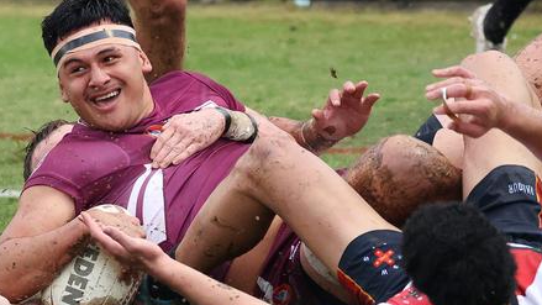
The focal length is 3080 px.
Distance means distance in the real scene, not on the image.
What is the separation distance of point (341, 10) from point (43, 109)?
10281 mm

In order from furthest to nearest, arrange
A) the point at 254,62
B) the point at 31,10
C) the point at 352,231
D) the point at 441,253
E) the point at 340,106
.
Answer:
the point at 31,10
the point at 254,62
the point at 340,106
the point at 352,231
the point at 441,253

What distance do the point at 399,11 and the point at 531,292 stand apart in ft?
70.3

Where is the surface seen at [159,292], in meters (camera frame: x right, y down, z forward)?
(-0.34, 0.42, 9.34)

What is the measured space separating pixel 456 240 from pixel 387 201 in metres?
2.47

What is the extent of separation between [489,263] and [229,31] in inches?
773

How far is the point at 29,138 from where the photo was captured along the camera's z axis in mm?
16923

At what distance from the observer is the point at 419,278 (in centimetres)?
678

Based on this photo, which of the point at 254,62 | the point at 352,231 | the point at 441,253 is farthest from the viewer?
the point at 254,62

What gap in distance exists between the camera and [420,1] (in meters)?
28.9

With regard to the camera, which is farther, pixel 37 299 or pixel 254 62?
pixel 254 62

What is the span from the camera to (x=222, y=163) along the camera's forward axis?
390 inches

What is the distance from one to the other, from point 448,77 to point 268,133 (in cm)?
131

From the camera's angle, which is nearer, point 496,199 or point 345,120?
point 496,199

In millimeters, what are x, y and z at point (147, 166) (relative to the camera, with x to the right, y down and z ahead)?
(-396, 44, 9864)

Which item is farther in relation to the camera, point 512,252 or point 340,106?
point 340,106

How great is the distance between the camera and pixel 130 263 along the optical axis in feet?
27.1

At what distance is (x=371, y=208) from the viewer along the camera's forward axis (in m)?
8.52

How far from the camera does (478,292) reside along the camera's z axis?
658 cm

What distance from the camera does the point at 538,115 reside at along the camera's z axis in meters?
7.56

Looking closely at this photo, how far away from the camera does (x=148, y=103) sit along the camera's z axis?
10448 mm

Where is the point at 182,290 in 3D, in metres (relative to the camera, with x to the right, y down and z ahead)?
(-0.23, 0.36, 7.95)

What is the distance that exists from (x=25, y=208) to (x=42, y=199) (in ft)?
0.20
